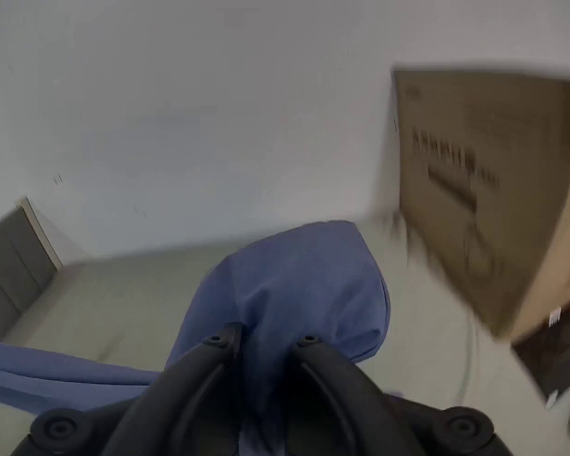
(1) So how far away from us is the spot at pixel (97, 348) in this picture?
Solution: 50.5 cm.
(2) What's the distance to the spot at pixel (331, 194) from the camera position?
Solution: 85.6 cm.
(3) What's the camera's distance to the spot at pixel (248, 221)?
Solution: 88.6 cm.
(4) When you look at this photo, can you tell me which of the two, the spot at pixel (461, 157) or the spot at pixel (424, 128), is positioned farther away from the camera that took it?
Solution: The spot at pixel (424, 128).
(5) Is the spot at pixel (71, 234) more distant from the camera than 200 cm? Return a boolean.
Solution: False
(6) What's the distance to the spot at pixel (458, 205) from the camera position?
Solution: 51.5 cm.
